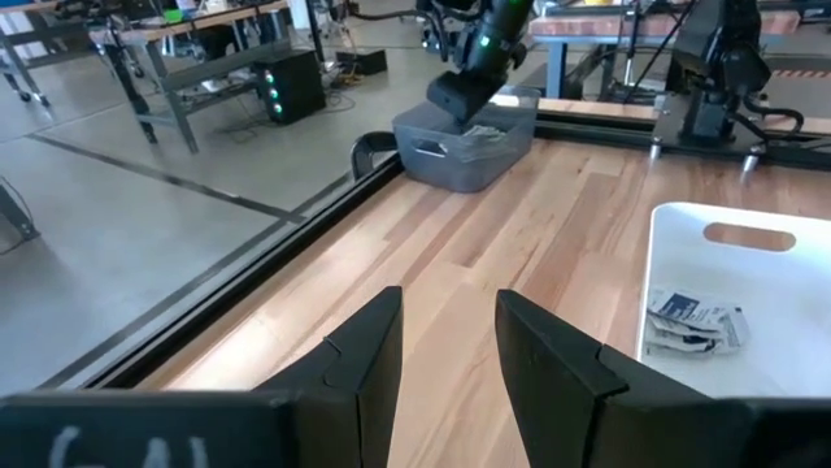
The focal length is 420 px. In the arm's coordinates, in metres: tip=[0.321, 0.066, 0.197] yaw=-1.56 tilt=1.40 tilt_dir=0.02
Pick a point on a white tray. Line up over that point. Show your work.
White tray: pixel (774, 281)
Going straight down, the gripper lands: below the picture
Error right in the picture ≈ 0.259 m
Error up in the picture ≈ 0.180 m
Picture right, in the arm's axes = (cos(yaw), sin(yaw)) = (cos(-1.56), sin(-1.56)) = (0.011, -1.000)
Picture up, in the arm's axes = (-sin(yaw), cos(yaw)) = (1.000, 0.011)
Move = error right × picture right + error up × picture up = 0.259 × (0.011, -1.000) + 0.180 × (1.000, 0.011) = (0.183, -0.257) m
New position = tip + move = (0.321, 0.066) + (0.183, -0.257) = (0.504, -0.191) m
Length of the move = √(0.183² + (-0.257)²) = 0.315 m
Lined up before the move (within 0.02 m)? 0.315 ≥ 0.02, so no
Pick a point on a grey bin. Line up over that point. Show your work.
Grey bin: pixel (457, 161)
Going straight down, the gripper lands: below the picture
Error right in the picture ≈ 0.031 m
Error up in the picture ≈ 0.410 m
Picture right, in the arm's axes = (cos(yaw), sin(yaw)) = (cos(-1.56), sin(-1.56)) = (0.011, -1.000)
Picture up, in the arm's axes = (-sin(yaw), cos(yaw)) = (1.000, 0.011)
Move = error right × picture right + error up × picture up = 0.031 × (0.011, -1.000) + 0.410 × (1.000, 0.011) = (0.410, -0.026) m
New position = tip + move = (0.321, 0.066) + (0.410, -0.026) = (0.731, 0.040) m
Length of the move = √(0.410² + (-0.026)²) = 0.411 m
Lined up before the move (within 0.02 m)? 0.411 ≥ 0.02, so no
